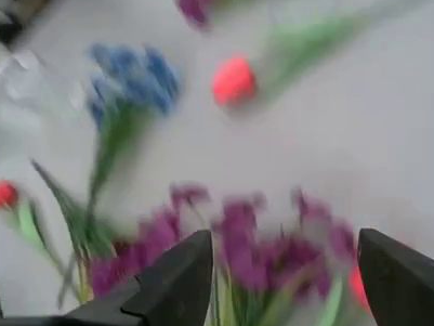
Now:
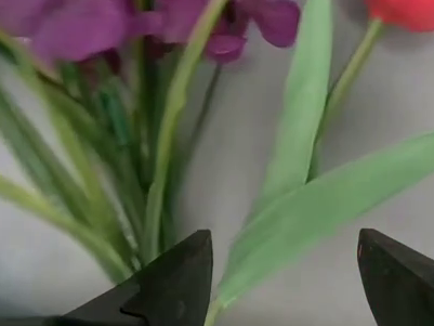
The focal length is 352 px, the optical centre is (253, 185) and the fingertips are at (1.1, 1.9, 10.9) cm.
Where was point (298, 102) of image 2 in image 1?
[320, 325]
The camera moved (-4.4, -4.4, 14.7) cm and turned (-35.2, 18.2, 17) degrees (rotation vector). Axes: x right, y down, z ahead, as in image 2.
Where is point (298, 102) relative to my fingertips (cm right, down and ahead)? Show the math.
In image 1: (320, 325)
Lens distortion: small
Without the rotation = (320, 325) rotated by (35.2, -18.2, -17) degrees = (209, 94)
Parallax in x = 209 − 298 = -89 px
Pixels from centre = 209 − 253 = -44 px
Depth = (focal length × move right − pixels from centre × move ahead) ÷ parallax = (352 × (-4.4) − (-44) × 14.7) ÷ (-89) = (-1548.8 − (-646.8)) ÷ (-89) = -902 ÷ (-89) = 10.1 cm
Right of the camera = (x − centre x) × depth ÷ focal length = (298 − 253) × 10.1 ÷ 352 = 1.3 cm
Down from the camera = (y − centre y) × depth ÷ focal length = (102 − 185) × 10.1 ÷ 352 = -2.4 cm
Offset = (right, down, depth) − fingertips = (1.3, -2.4, 10.1) − (1.1, 1.9, 10.9) = (0.2, -4.3, -0.8) cm
Would closing now pinch that exact spot? no
